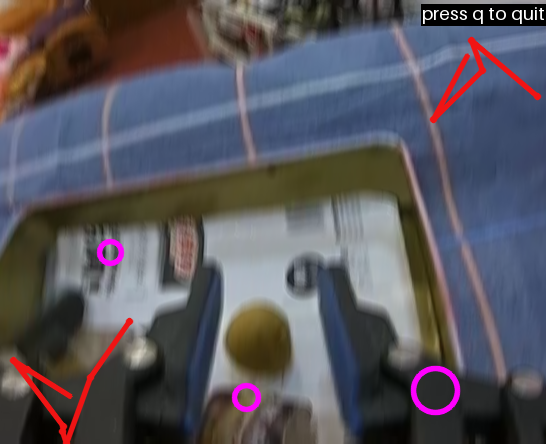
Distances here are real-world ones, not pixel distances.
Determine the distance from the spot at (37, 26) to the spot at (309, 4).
Measured in 3D, the distance from the spot at (37, 26) to the spot at (309, 4) is 109 inches.
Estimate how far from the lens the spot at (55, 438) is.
The spot at (55, 438) has a depth from the camera of 3 inches.
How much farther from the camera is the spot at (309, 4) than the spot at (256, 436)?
The depth gap between the spot at (256, 436) and the farther spot at (309, 4) is 49 inches.
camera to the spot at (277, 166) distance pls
Looking through the camera, the spot at (277, 166) is about 7 inches away.
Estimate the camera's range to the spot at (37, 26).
Along the camera's viewing axis, the spot at (37, 26) is 112 inches out.
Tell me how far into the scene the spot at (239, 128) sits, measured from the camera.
Looking through the camera, the spot at (239, 128) is about 8 inches away.
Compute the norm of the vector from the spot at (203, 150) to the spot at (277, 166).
Straight-line distance, the spot at (203, 150) to the spot at (277, 166): 2 inches.
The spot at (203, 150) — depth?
The spot at (203, 150) appears at a camera distance of 9 inches.
